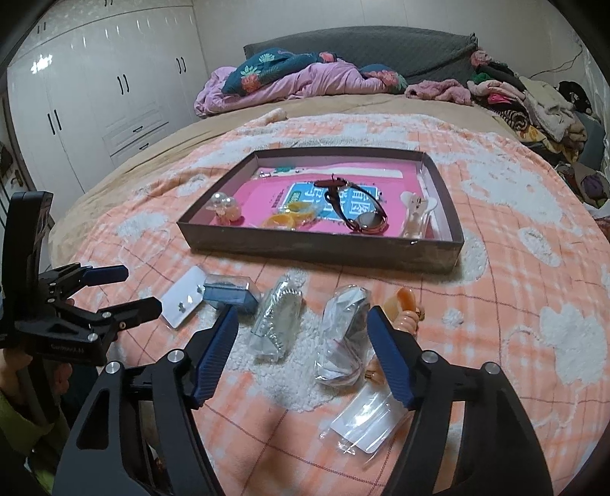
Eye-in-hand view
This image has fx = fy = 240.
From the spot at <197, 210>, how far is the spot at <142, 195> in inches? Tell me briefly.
My estimate is 12.1 inches.
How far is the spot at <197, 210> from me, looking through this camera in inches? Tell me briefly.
11.1 inches or so.
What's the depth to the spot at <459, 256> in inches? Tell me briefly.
About 7.9 inches from the camera.
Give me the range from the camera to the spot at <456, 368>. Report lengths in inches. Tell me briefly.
Around 2.7 inches.
